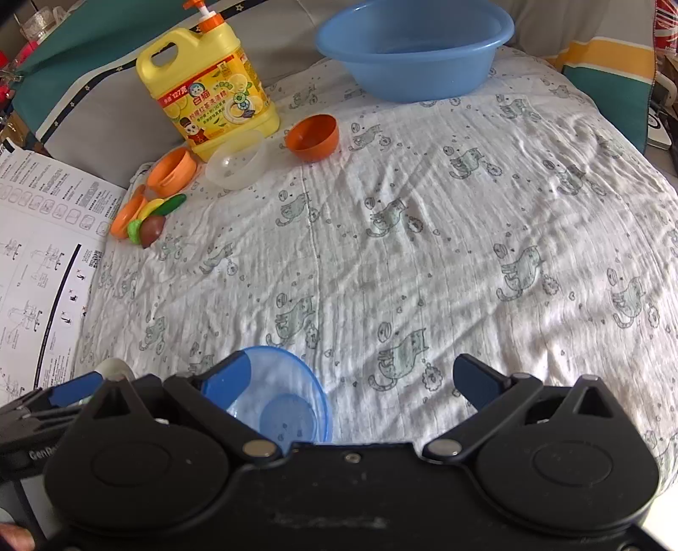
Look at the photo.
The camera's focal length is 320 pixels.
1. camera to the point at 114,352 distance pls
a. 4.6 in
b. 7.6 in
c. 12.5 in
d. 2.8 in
c
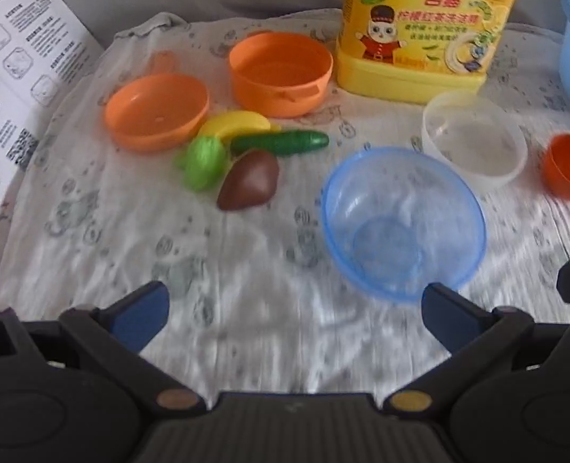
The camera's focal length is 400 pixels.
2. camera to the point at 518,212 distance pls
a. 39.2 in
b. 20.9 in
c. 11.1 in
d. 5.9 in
c
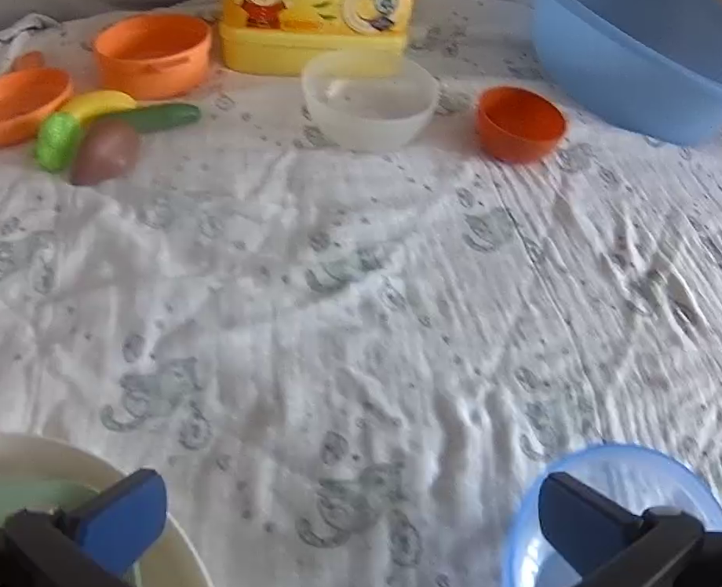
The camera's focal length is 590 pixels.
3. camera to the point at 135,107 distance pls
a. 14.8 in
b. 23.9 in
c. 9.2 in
a
